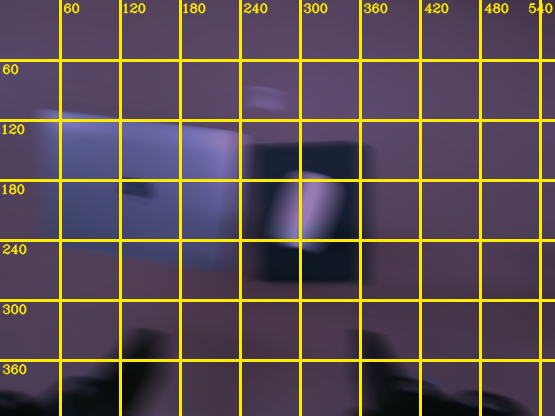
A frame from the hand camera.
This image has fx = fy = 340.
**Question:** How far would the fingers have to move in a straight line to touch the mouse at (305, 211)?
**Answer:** 33.4 centimeters

